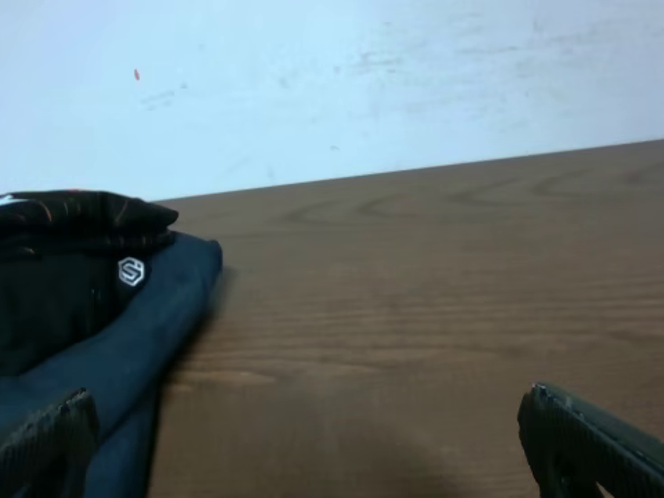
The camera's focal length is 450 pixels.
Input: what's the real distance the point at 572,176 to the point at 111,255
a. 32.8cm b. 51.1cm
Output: b
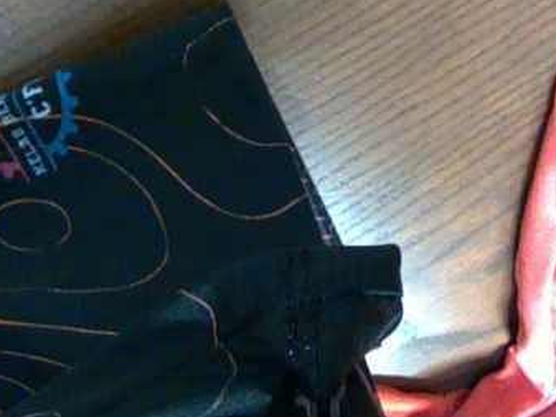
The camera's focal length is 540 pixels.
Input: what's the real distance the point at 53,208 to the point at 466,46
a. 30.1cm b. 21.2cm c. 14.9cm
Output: c
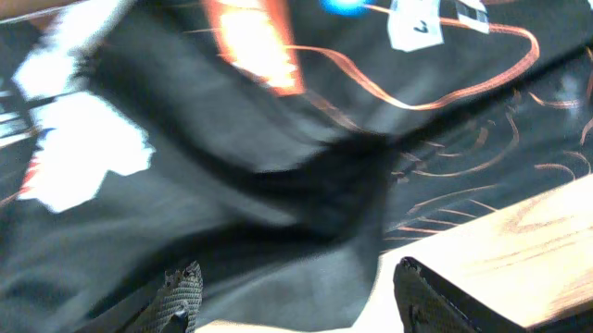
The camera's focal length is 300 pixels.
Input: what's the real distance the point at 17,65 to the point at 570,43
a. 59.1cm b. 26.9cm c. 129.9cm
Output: b
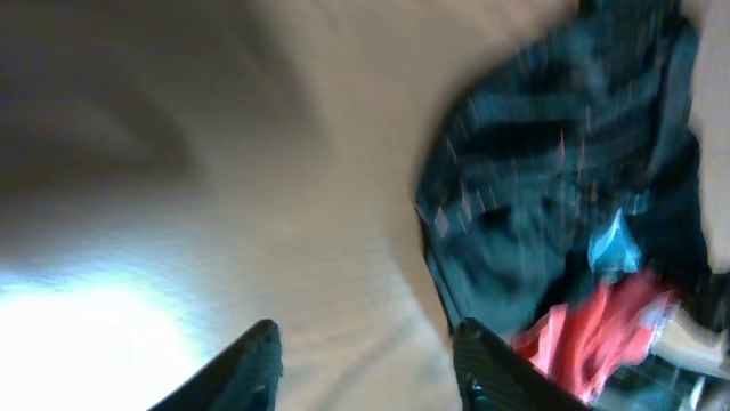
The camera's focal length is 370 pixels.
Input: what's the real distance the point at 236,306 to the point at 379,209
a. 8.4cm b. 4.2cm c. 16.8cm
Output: a
